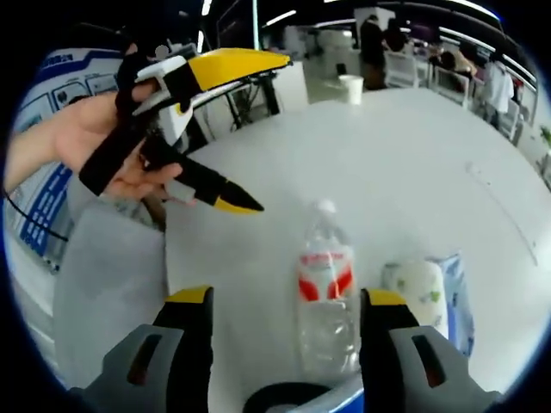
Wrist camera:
Question: How much farther into the scene does the point at <274, 154> lie than the point at <216, 354>?
Answer: 201 mm.

Question: How far from the point at <260, 332> is the white table @ <404, 164>?
Answer: 333 mm.

Question: the depth at the white table @ <404, 164>?
Answer: 265 mm.

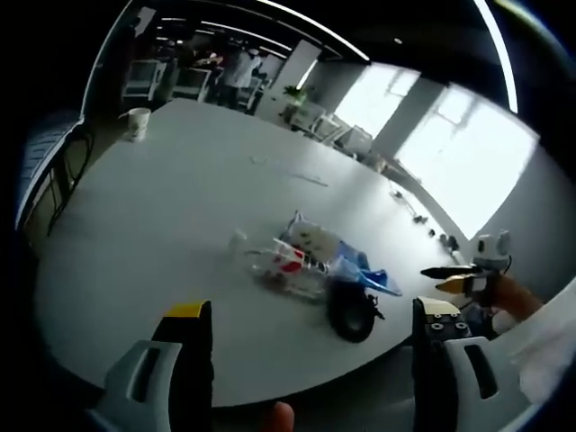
Question: How much farther into the scene does the point at <253, 146> lie than the point at <201, 289>?
Answer: 425 mm.

Question: How far from the point at <291, 127> is the point at <253, 146>?
Answer: 2856 mm.

Question: the depth at the point at <374, 144>?
Answer: 3180 mm.

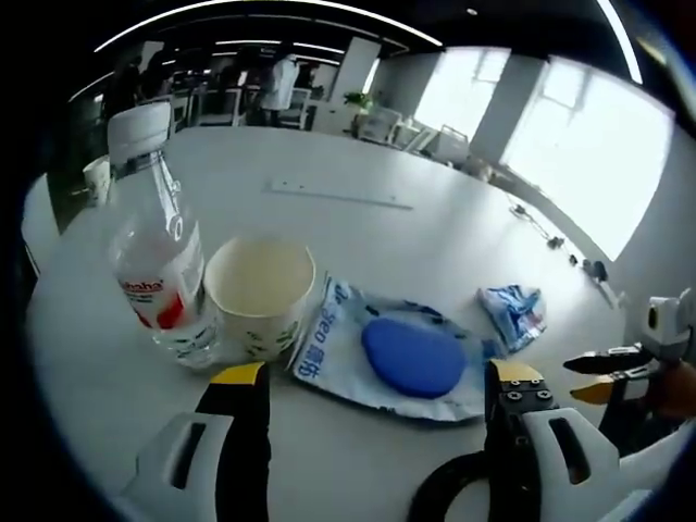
Question: How much farther into the scene does the point at <253, 107> lie than the point at <365, 344>?
Answer: 1709 mm.

Question: How far from the point at <355, 131> is the point at <372, 457>?
Answer: 3412 mm.

Question: the depth at the point at <459, 265>?
Answer: 367 mm.

